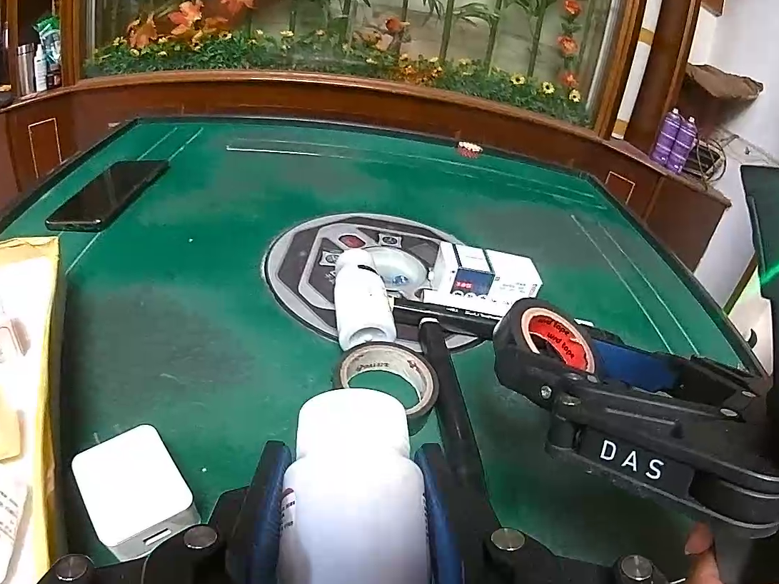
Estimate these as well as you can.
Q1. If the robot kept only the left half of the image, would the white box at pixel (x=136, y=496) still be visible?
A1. yes

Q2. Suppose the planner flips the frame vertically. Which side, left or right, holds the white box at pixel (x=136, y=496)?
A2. left

